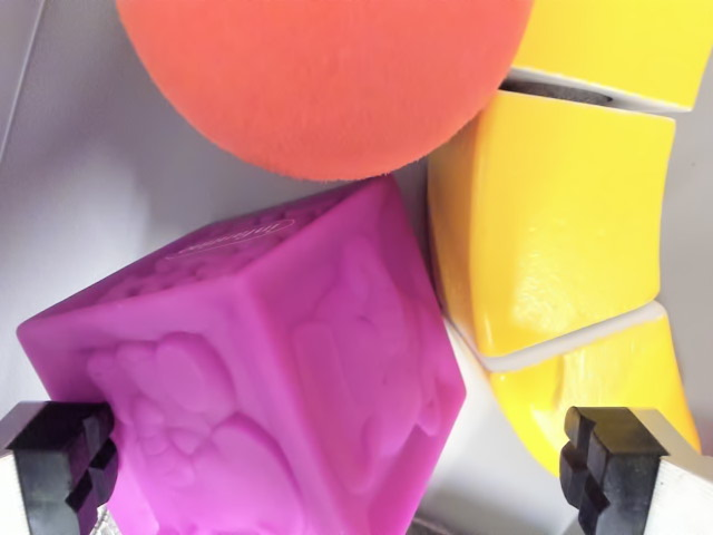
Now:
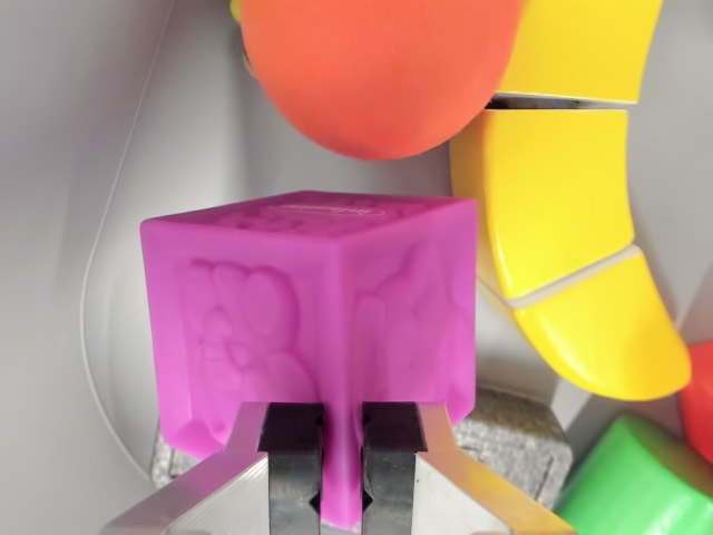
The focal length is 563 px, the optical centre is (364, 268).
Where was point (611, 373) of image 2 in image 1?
hidden
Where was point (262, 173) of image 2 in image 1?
[186, 191]
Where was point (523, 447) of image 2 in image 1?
out of view
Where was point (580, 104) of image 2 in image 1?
[614, 102]
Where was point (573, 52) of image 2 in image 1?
[611, 26]
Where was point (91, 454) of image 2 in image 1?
out of view
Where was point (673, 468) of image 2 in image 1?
out of view
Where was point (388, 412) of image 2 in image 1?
on the gripper
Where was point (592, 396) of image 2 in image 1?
hidden
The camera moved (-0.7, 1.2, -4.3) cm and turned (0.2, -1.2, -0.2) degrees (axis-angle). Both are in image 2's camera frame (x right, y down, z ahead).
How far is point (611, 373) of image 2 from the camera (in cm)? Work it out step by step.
Match in image 1: hidden, so can't triangulate
Depth ≈ 16.8 cm
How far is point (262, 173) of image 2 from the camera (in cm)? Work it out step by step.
Match in image 1: (186, 191)
Lens distortion: small
With the camera's turn undone = (186, 191) rotated by (-0.2, 1.2, 0.2) degrees = (199, 193)
Disparity in x = 199 − 262 = -63 px
Pixels from centre = 199 − 364 = -165 px
Depth = (focal length × move right − pixels from centre × move ahead) / disparity = (563 × (-0.7) − (-165) × (-4.3)) / (-63) = (-394.1 − 709.5) / (-63) = -1103.6 / (-63) = 17.5 cm
